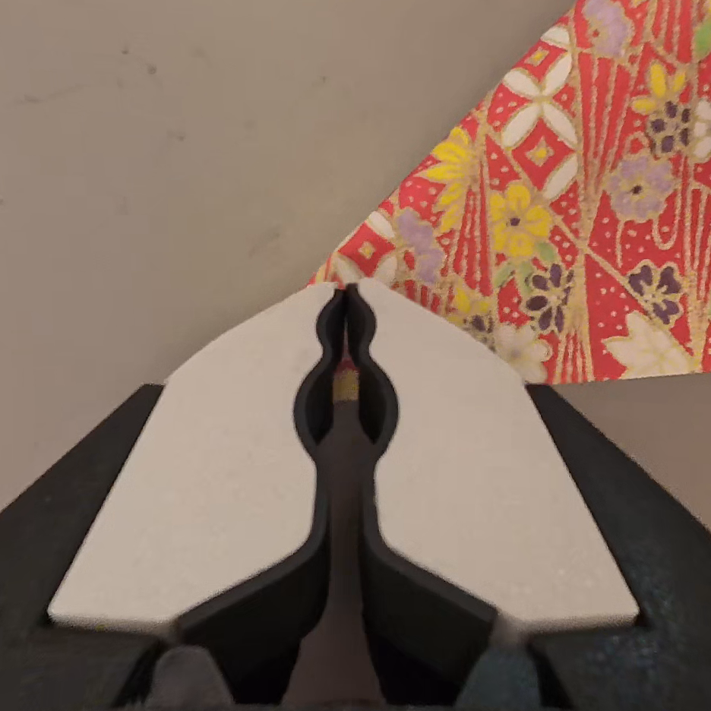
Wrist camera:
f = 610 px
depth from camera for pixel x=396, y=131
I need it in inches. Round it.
6 inches
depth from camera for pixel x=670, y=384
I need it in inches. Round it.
5 inches
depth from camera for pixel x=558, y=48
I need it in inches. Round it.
5 inches
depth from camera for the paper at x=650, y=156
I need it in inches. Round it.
5 inches
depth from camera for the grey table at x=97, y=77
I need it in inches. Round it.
7 inches
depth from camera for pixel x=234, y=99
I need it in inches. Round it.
7 inches
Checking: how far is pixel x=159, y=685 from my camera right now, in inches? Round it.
2 inches
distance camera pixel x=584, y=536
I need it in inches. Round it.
3 inches
